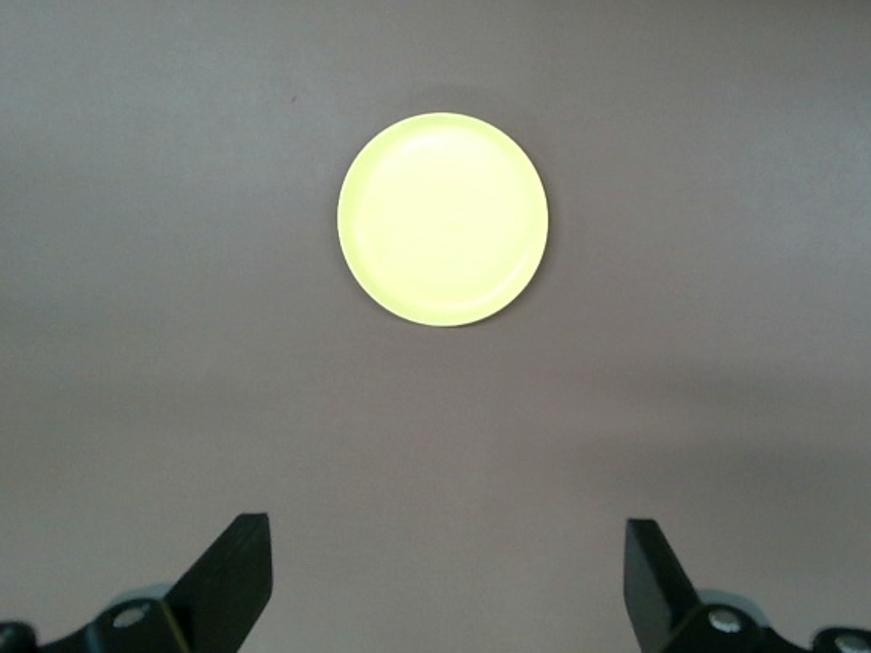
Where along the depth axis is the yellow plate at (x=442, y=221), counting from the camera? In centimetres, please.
~53.8 centimetres.
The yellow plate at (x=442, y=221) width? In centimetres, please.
~18.5 centimetres.
